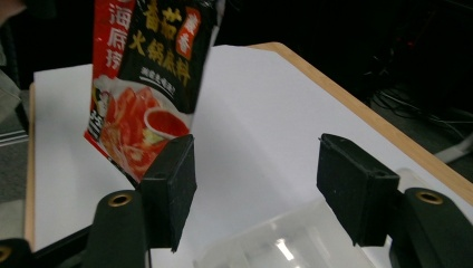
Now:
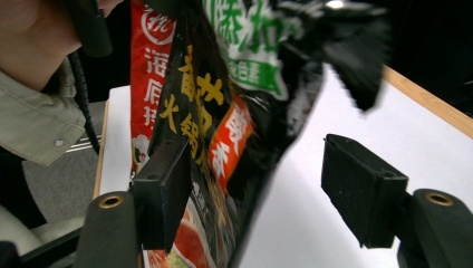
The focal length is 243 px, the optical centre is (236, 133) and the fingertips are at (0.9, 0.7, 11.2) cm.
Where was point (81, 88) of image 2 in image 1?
[12, 63]
